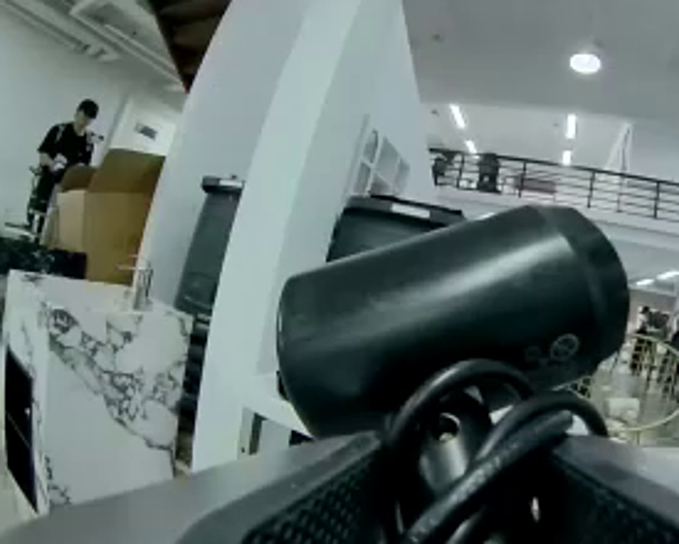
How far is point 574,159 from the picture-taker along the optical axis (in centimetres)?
542.6

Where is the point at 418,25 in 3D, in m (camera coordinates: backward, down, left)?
(-5.207, -3.959, -1.060)

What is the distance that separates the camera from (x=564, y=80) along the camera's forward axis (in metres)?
4.850

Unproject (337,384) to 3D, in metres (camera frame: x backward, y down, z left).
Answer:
(-0.125, 0.038, 0.002)

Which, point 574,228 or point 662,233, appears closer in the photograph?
point 574,228

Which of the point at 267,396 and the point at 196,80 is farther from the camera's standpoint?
the point at 196,80

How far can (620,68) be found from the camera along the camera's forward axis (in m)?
4.077

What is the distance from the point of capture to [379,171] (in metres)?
2.997

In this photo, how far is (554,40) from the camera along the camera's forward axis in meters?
4.303

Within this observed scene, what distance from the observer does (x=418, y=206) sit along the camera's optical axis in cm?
123.6

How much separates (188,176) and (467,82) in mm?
5600

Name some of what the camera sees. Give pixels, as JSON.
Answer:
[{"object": "black cord", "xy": [453, 490]}]

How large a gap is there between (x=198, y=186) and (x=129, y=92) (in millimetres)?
3120

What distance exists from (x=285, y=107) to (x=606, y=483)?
1.283 m

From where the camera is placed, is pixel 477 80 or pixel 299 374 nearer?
pixel 299 374

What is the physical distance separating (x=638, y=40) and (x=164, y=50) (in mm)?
5893

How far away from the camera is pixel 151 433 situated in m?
1.200

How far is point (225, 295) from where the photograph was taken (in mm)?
1203
